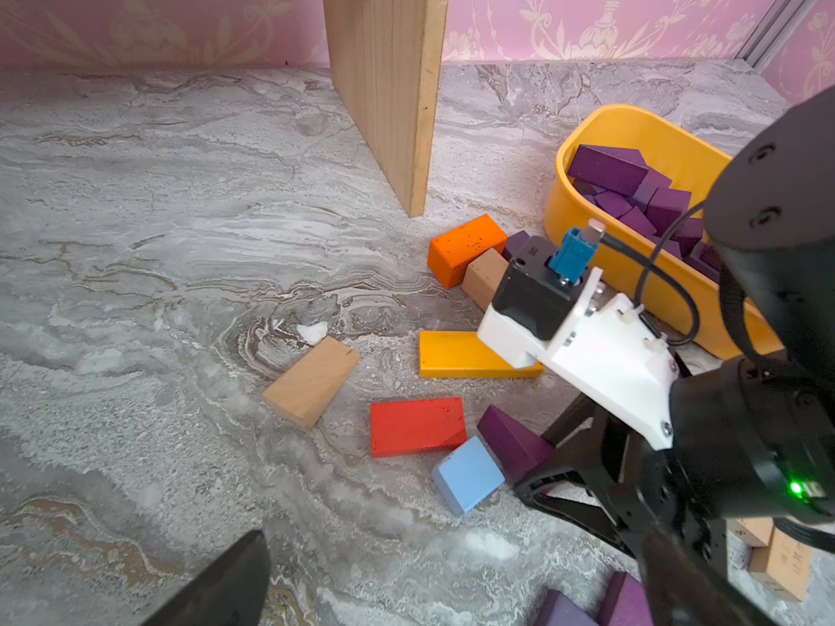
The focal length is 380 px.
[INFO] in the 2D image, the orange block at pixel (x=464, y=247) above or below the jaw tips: above
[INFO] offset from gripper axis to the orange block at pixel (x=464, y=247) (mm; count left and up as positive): -6, 8
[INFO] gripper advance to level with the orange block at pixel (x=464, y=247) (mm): 229
